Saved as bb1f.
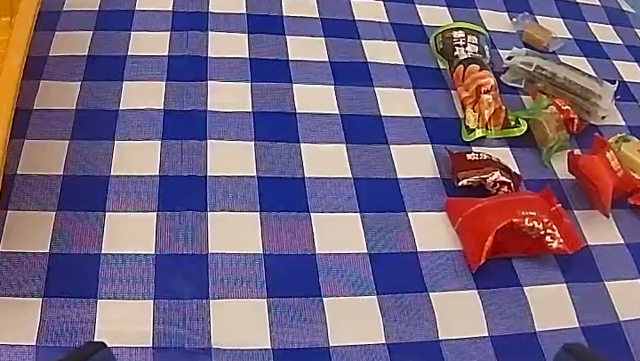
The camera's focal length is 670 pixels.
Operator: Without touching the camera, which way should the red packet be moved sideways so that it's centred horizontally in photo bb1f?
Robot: left
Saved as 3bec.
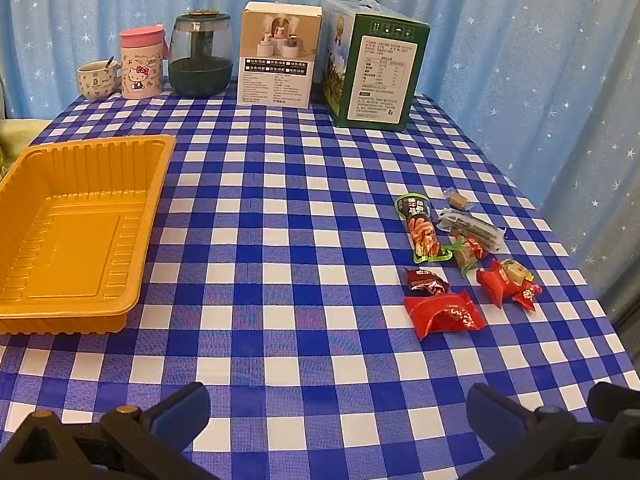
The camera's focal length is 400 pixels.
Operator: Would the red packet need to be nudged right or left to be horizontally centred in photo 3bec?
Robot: left
